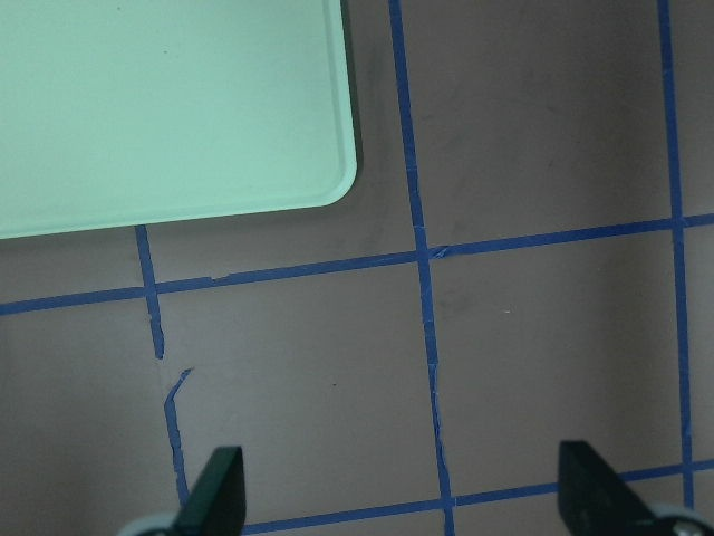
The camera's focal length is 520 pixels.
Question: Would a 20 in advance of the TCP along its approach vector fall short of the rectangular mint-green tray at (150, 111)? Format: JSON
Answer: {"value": false}

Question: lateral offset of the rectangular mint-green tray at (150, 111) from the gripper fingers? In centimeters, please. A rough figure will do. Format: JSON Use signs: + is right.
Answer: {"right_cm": -19}

